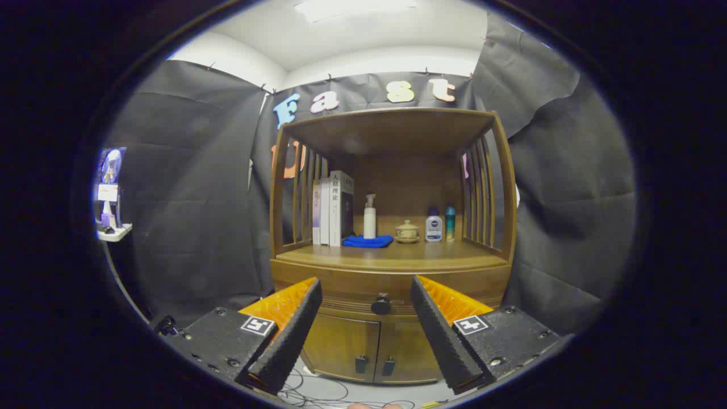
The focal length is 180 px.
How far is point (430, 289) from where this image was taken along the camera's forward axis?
4.91 inches

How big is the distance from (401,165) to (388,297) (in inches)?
21.24

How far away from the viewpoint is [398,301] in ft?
1.022

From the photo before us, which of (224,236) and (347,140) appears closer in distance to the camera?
(347,140)

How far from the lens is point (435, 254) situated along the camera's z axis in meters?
0.440

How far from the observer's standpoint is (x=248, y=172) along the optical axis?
102.0 centimetres

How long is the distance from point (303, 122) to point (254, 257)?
1.099 m

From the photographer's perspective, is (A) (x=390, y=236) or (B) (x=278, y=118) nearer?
(A) (x=390, y=236)

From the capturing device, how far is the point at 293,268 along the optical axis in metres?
0.358

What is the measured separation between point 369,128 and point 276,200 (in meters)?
0.319

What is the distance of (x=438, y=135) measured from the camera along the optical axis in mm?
466

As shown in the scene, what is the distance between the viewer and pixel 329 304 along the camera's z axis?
0.340 metres

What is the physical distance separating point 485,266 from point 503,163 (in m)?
0.258

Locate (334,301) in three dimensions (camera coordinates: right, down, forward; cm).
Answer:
(-7.2, 23.0, 33.8)

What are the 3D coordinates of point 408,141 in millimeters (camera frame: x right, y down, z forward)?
(122, -236, 525)

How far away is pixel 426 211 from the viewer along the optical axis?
658 mm

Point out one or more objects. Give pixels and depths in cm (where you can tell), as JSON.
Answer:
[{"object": "dark round knob", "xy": [381, 304], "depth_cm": 28.3}, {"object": "small white shelf", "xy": [113, 230]}, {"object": "small lidded teacup", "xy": [406, 232], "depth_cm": 59.7}, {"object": "wooden cabinet", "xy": [392, 267], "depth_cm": 34.6}, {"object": "folded blue cloth", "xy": [368, 241], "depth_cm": 55.2}, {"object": "white pump bottle", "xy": [370, 218], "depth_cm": 64.7}]

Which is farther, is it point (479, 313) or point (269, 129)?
point (269, 129)
